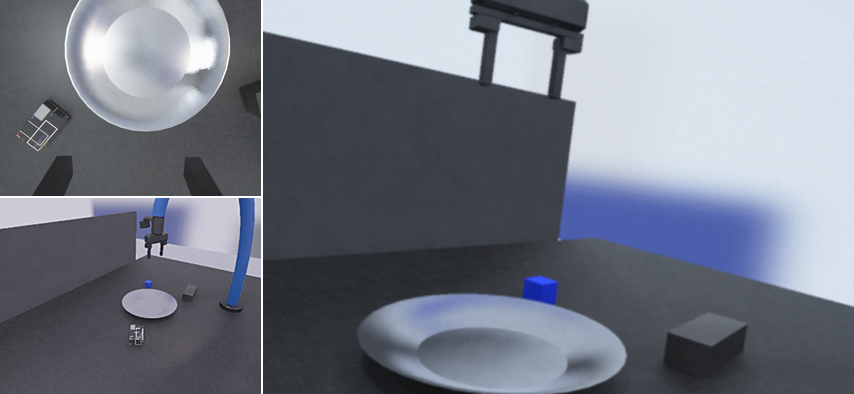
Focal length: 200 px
Of the spot at (81, 143) and the spot at (259, 33), the lower depth value goes to the spot at (259, 33).
distance from the box at (43, 125) to the plate at (146, 59) is roughly 19 cm
In the real scene, the spot at (92, 181) and the spot at (192, 109) are separated by 22 cm, point to point.
The plate at (146, 59) is at a depth of 31 cm.
In the real scene, the spot at (81, 143) and the spot at (27, 168) are separated by 11 cm, point to point.
The spot at (142, 92) and the spot at (259, 33) are 19 cm apart.
The box at (43, 125) sits 32 cm from the camera.
The depth of the spot at (192, 109) is 31 cm.
